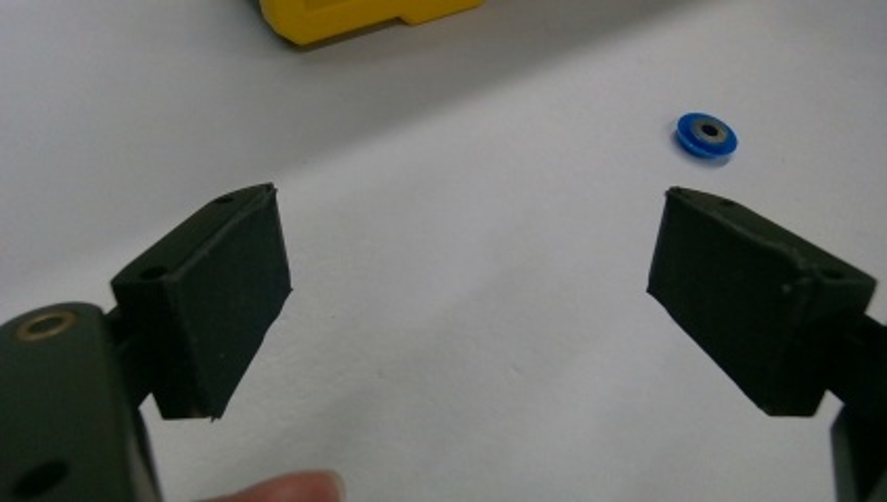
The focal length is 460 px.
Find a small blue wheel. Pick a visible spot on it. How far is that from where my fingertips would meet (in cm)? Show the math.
Where the fingertips would meet: pixel (463, 231), depth ≈ 10.8 cm
Small blue wheel: pixel (706, 137), depth ≈ 21.9 cm
Ahead = object depth − fingertip depth = 21.9 − 10.8 = 11.1 cm
Right of the fingertips ≈ 12.3 cm
Down from the fingertips ≈ -5.1 cm
Total distance = √(ahead² + right² + down²) = √(11.1² + 12.3² + (-5.1)²) = 17.3 cm
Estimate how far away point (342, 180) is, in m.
0.192
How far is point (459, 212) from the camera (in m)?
0.188
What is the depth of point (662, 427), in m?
0.148
